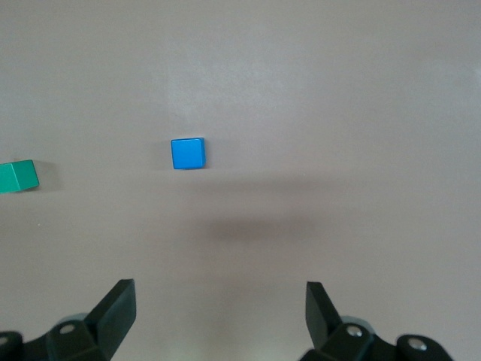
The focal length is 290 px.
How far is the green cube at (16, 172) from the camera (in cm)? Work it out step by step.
Actual span ≈ 5.1 cm
Edge pixels: (15, 162), (20, 191)
Apparent span = sqrt((20 - 15)^2 + (191 - 162)^2) = 29 px
Depth = focal length * actual span / apparent span = 290 * 5.1 / 29 = 51.0 cm
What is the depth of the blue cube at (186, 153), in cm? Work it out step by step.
Actual span ≈ 5.7 cm
Edge pixels: (171, 155), (205, 152)
Apparent span = sqrt((205 - 171)^2 + (155 - 152)^2) = 34 px
Depth = focal length * actual span / apparent span = 290 * 5.7 / 34 = 48.6 cm
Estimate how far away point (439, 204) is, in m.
0.55
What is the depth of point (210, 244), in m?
0.57
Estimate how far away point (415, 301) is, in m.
0.59
